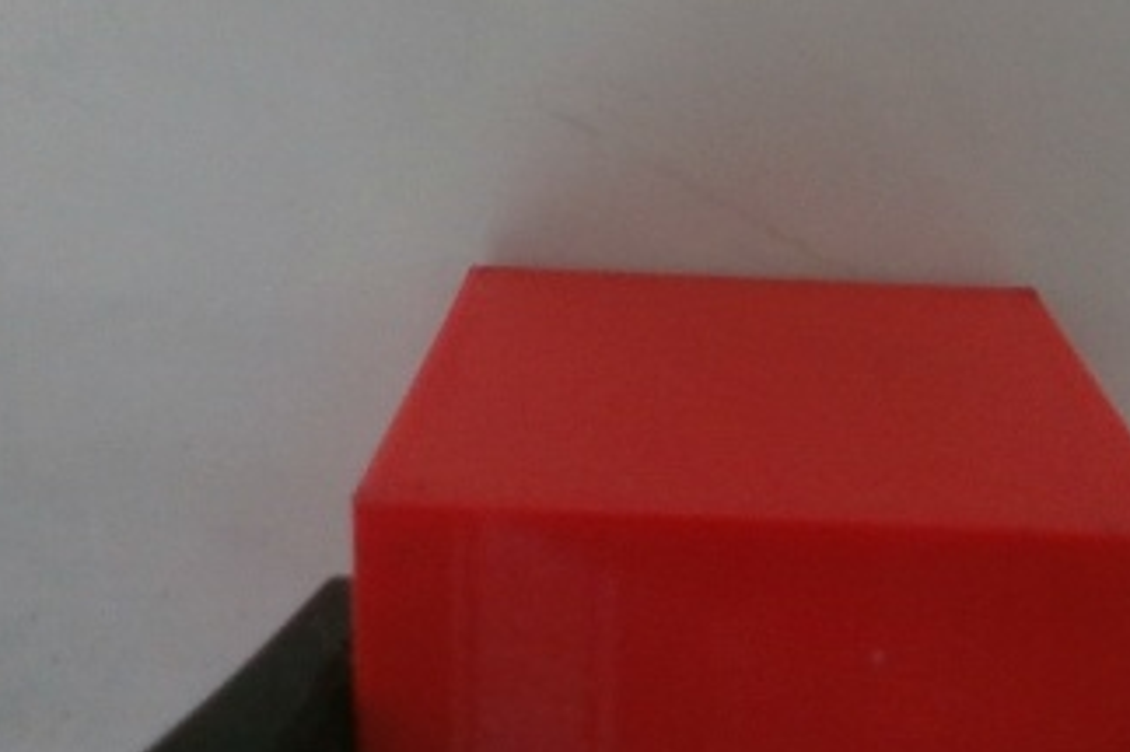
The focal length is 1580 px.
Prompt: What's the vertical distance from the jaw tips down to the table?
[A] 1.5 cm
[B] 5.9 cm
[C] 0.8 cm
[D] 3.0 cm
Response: D

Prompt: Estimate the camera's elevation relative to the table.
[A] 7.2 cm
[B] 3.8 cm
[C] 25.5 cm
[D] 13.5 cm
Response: D

